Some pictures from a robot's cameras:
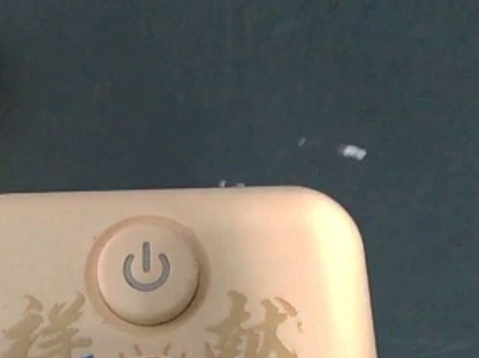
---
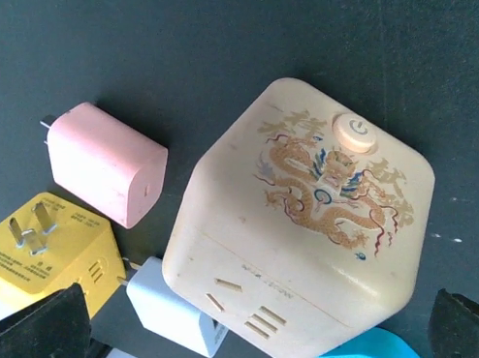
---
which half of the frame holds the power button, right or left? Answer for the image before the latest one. Left
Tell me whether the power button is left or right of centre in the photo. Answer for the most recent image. Right
